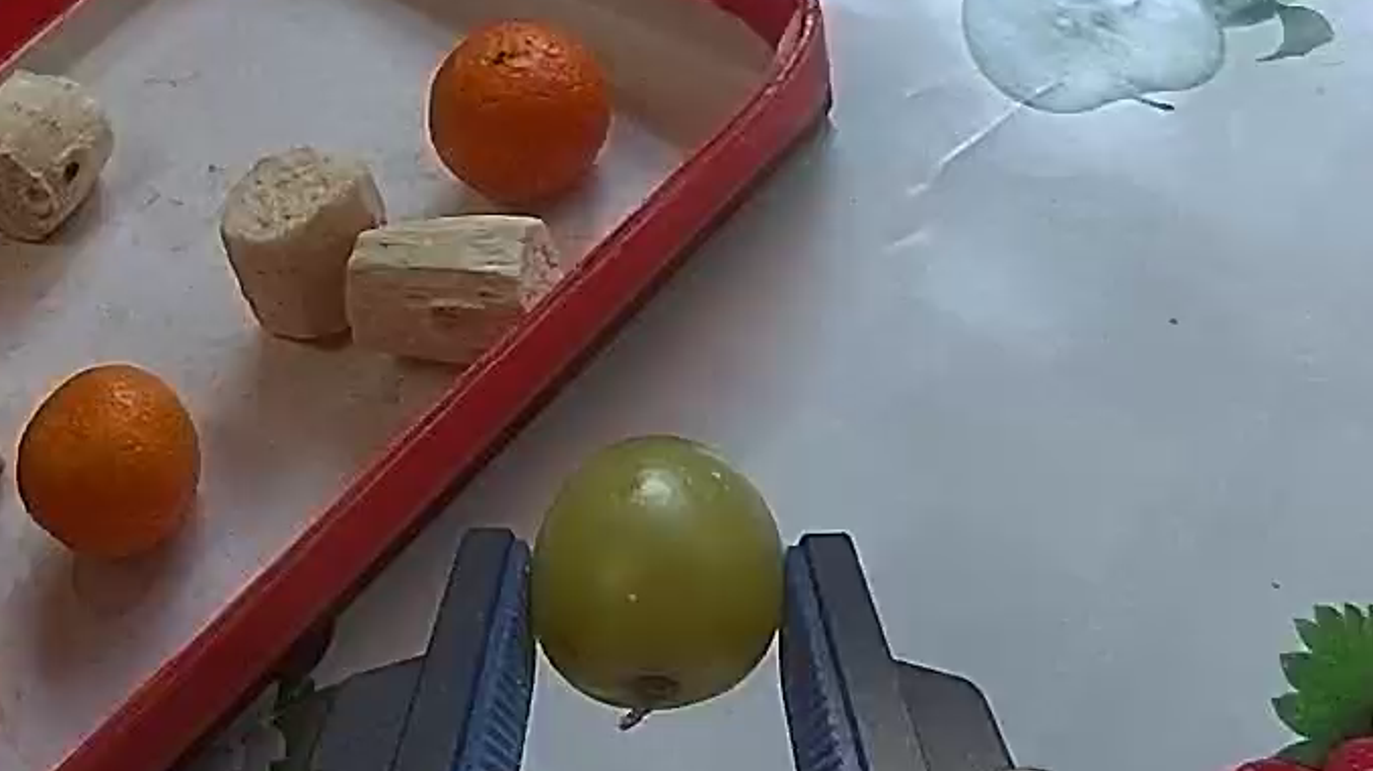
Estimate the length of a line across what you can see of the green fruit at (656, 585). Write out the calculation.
Real size ≈ 2.8 cm
Endpoints: (656, 437), (656, 709)
Size in the image = 709 - 437 = 272 px
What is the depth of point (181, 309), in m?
0.255
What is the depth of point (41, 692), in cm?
19.9
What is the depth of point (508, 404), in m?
0.210
